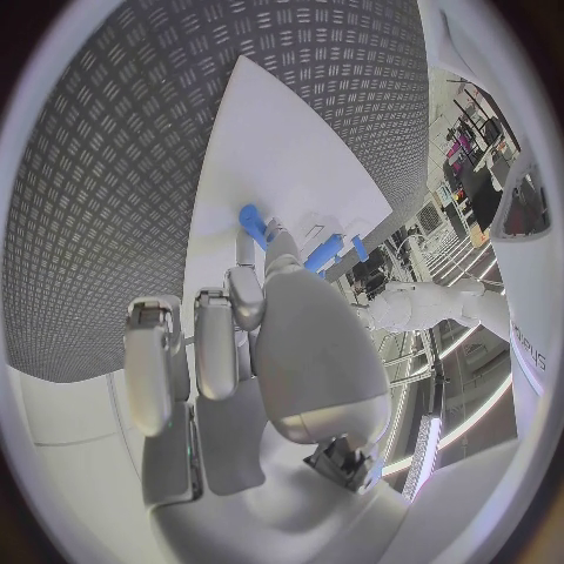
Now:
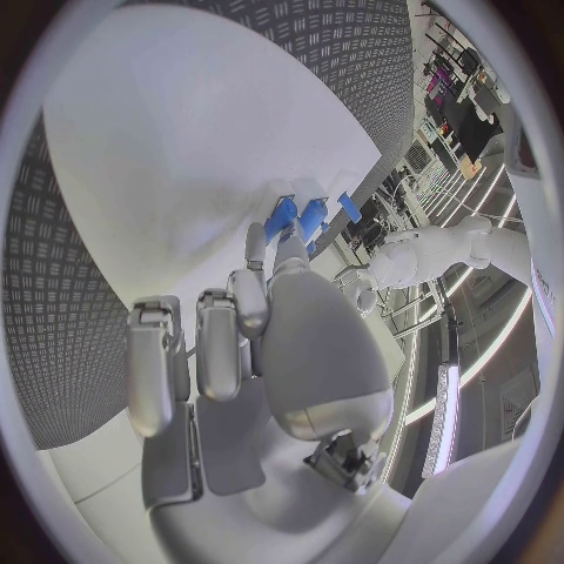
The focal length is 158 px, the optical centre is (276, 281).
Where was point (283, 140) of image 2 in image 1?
[324, 187]
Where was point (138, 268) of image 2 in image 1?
[204, 238]
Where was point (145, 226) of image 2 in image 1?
[227, 209]
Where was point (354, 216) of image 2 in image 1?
[363, 257]
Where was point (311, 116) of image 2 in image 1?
[345, 176]
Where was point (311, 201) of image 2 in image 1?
[333, 235]
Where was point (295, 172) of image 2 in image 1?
[325, 210]
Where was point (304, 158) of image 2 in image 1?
[334, 202]
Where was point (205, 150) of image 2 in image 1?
[281, 180]
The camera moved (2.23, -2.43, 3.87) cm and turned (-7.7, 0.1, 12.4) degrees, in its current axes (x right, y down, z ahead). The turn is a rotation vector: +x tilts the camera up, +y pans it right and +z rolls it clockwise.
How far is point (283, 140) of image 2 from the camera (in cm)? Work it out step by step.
Match in image 1: (324, 187)
Lens distortion: too large to triangulate
Depth by eye ≈ 8.3 cm
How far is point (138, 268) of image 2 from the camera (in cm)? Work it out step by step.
Match in image 1: (204, 238)
Lens distortion: too large to triangulate
Depth by eye ≈ 7.8 cm
